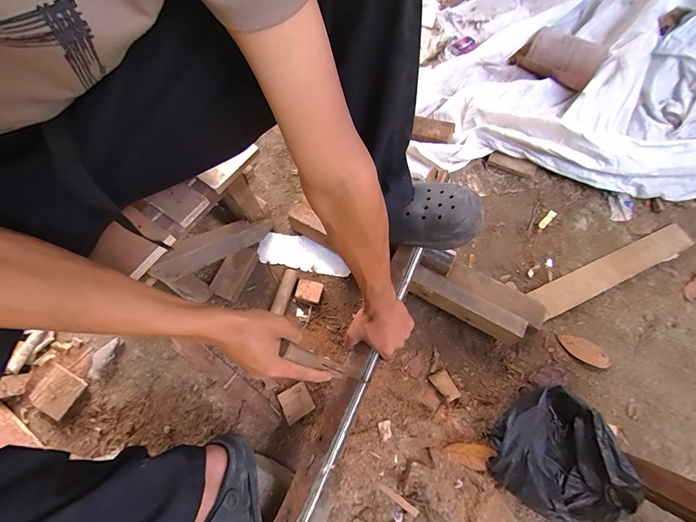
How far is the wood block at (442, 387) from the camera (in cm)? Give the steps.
Endpoints: (435, 372), (453, 400)
Actual span ~ 6.8 cm
Span in pixels = sqrt((453 - 435)**2 + (400 - 372)**2) = 33 px
Focal length ~ 310 px
Distance = focal length * actual span / span in pixels = 310 * 6.8 / 33 = 63.9 cm
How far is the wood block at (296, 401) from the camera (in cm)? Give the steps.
Endpoints: (282, 412), (310, 396)
Actual span ~ 6.3 cm
Span in pixels = sqrt((310 - 282)**2 + (412 - 396)**2) = 32 px
Distance = focal length * actual span / span in pixels = 310 * 6.3 / 32 = 61.0 cm
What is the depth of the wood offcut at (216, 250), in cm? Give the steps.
Endpoints: (149, 275), (267, 219)
Actual span ~ 25.6 cm
Span in pixels = sqrt((267 - 149)**2 + (275 - 219)**2) = 131 px
Distance = focal length * actual span / span in pixels = 310 * 25.6 / 131 = 60.6 cm
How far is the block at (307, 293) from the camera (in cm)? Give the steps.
Endpoints: (296, 287), (322, 294)
Actual span ~ 6.0 cm
Span in pixels = sqrt((322 - 296)**2 + (294 - 287)**2) = 27 px
Distance = focal length * actual span / span in pixels = 310 * 6.0 / 27 = 68.9 cm
